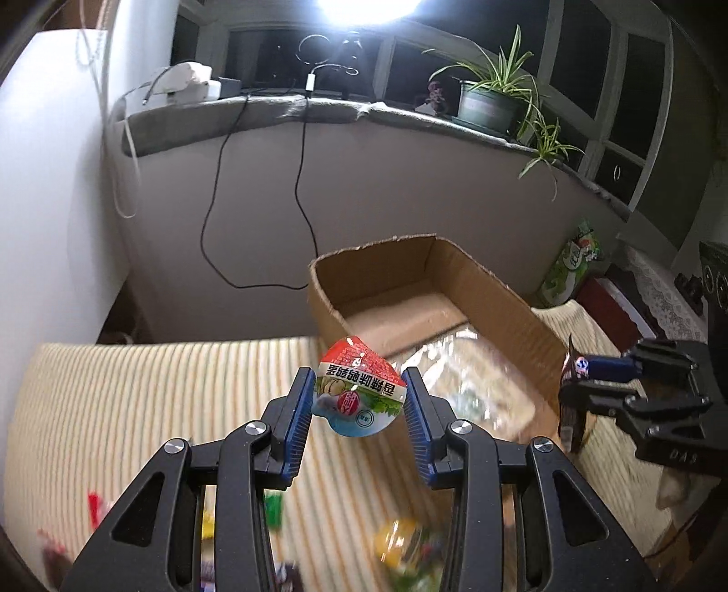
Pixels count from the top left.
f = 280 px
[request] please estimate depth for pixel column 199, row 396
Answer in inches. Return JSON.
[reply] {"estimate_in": 7.4}
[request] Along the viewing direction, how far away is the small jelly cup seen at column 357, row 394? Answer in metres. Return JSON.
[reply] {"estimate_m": 0.103}
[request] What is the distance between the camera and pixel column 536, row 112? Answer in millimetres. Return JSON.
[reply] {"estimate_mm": 360}
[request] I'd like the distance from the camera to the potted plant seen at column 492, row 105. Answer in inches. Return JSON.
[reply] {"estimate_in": 17.1}
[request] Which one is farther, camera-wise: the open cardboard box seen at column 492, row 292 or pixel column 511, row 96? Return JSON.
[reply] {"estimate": "pixel column 511, row 96"}
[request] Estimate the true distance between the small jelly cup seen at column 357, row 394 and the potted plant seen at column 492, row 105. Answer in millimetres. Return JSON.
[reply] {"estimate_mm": 630}
